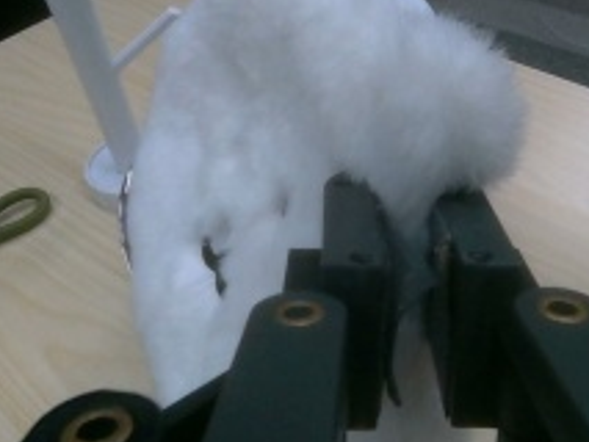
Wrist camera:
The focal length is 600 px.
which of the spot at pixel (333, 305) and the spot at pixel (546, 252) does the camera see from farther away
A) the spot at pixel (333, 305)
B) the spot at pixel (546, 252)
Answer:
B)
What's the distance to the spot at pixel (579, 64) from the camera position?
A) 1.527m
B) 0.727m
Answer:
A)
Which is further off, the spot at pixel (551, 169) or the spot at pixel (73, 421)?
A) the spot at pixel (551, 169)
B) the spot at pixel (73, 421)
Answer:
A)
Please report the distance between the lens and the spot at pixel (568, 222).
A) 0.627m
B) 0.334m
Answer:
B)
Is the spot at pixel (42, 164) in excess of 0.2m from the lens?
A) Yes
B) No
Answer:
A)
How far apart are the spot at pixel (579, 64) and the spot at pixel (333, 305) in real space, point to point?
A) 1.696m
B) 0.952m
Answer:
A)
